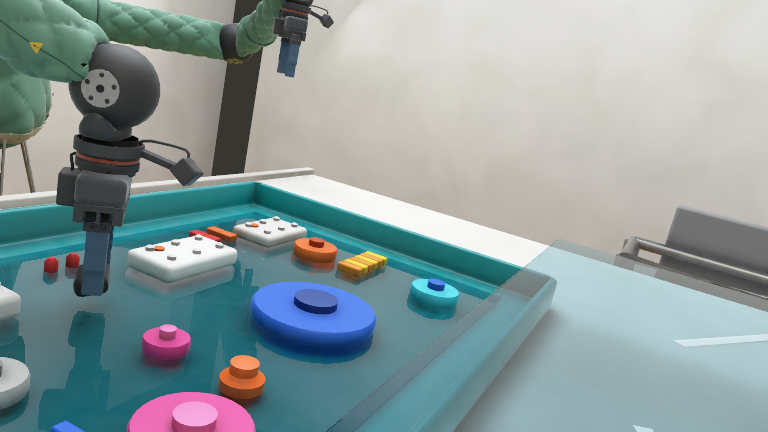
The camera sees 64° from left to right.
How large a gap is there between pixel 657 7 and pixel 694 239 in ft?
3.511

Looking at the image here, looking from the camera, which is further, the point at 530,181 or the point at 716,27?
the point at 530,181

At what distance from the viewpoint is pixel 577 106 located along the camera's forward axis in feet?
8.570

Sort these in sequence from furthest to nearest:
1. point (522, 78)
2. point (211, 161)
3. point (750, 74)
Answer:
point (211, 161) > point (522, 78) > point (750, 74)

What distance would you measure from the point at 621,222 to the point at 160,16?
1.935m

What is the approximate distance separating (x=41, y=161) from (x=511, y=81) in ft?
6.893

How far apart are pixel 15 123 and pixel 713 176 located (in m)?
2.359

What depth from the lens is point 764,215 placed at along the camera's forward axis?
236.1cm

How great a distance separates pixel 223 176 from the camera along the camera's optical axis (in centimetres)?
147.0

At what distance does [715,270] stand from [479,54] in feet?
4.628

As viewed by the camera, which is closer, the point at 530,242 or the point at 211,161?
the point at 530,242

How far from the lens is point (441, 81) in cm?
286.3

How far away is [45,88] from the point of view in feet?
4.605

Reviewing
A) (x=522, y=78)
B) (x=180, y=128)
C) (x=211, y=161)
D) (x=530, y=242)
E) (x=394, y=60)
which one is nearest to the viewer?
(x=530, y=242)

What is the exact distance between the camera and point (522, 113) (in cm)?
271.7

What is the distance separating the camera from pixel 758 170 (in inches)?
92.58

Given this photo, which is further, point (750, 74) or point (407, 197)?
point (407, 197)

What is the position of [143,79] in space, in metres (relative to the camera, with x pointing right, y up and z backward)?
(-0.244, 0.138, -0.623)

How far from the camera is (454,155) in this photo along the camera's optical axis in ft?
9.444

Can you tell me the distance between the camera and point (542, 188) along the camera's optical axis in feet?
8.918

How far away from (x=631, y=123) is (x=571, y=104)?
25.6 centimetres

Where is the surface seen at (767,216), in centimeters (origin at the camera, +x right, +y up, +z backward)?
(146.9, -0.2, -235.7)

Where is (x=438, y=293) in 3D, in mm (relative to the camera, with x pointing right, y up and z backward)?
(82, -116, -923)
